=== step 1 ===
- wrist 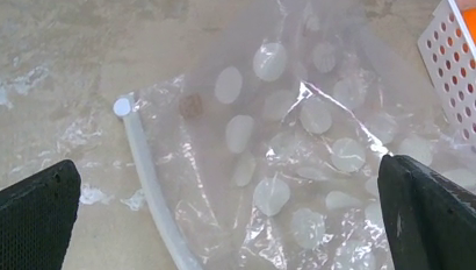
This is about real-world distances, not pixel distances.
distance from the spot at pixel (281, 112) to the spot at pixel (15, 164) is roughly 22 centimeters
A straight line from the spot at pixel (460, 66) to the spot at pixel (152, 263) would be 29 centimeters long.
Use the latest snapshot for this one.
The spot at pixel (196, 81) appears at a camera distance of 42 centimeters.
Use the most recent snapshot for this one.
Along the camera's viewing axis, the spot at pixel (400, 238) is 13 centimeters out.
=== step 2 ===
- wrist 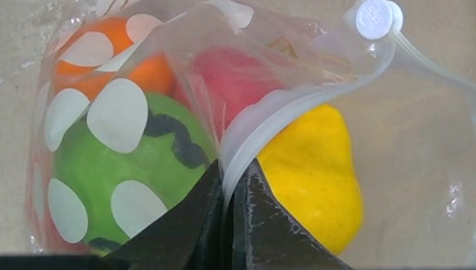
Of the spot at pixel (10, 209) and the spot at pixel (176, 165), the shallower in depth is the spot at pixel (176, 165).
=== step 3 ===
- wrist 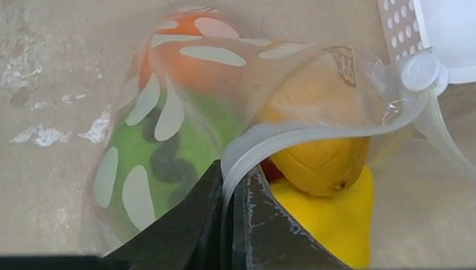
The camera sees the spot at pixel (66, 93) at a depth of 38 centimeters.
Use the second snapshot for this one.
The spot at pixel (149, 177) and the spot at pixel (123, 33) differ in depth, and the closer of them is the spot at pixel (149, 177).
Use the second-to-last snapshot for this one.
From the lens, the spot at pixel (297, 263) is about 8 centimeters away.
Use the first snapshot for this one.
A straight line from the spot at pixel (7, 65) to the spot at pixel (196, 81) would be 16 centimeters long.
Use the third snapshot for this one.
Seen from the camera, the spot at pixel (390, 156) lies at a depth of 39 centimeters.
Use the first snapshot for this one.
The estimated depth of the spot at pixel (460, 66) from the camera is 41 centimeters.
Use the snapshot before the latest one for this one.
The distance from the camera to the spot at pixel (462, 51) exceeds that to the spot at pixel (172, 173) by 15 centimeters.
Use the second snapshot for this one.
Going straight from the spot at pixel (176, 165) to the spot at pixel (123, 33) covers 9 centimeters.
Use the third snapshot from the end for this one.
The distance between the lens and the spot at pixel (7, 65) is 42 centimeters.
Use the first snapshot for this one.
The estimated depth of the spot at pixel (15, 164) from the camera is 40 centimeters.
